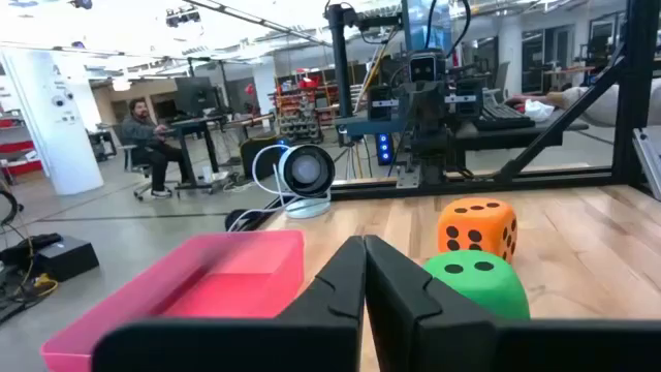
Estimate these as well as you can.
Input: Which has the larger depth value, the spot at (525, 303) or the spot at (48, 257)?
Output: The spot at (48, 257).
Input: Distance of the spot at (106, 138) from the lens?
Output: 18.8 feet.
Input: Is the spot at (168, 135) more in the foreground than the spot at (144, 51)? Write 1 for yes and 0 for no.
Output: 1
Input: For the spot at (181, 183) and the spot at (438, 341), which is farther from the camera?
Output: The spot at (181, 183).
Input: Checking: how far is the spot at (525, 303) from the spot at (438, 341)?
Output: 0.9 feet.
